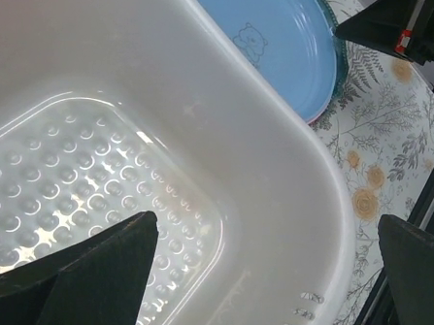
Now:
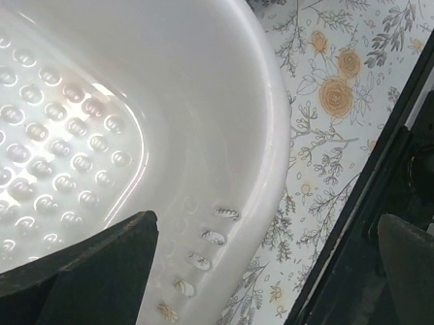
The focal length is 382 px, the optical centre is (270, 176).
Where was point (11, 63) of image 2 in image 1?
[135, 166]
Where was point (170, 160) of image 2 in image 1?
[241, 248]
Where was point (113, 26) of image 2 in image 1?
[223, 152]
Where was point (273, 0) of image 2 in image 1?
[320, 126]
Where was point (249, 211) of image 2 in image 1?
[329, 298]
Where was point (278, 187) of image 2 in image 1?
[348, 282]
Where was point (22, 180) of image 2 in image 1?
hidden
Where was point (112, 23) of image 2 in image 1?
[223, 150]
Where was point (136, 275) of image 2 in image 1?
on the gripper
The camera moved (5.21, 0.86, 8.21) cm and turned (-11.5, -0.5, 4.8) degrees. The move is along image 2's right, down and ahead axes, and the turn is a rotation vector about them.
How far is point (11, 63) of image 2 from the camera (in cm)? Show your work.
Same point in image 1: (135, 166)
Lens distortion: small
With the camera's turn undone = (135, 166) rotated by (11.5, 0.5, -4.8) degrees = (132, 100)
Disparity in x = 132 - 11 = 121 px
Pixels from centre = 132 - 270 = -138 px
Depth = (focal length × move right - pixels from centre × move ahead) / disparity = (382 × 5.21 - (-138) × 8.21) / 121 = (1990.22 - (-1132.98)) / 121 = 3123.2 / 121 = 25.8 cm
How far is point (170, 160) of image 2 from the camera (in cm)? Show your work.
Same point in image 1: (241, 248)
Lens distortion: small
With the camera's turn undone = (241, 248) rotated by (11.5, 0.5, -4.8) degrees = (248, 173)
Disparity in x = 248 - 170 = 78 px
Pixels from centre = 248 - 270 = -22 px
Depth = (focal length × move right - pixels from centre × move ahead) / disparity = (382 × 5.21 - (-22) × 8.21) / 78 = (1990.22 - (-180.62)) / 78 = 2170.84 / 78 = 27.8 cm
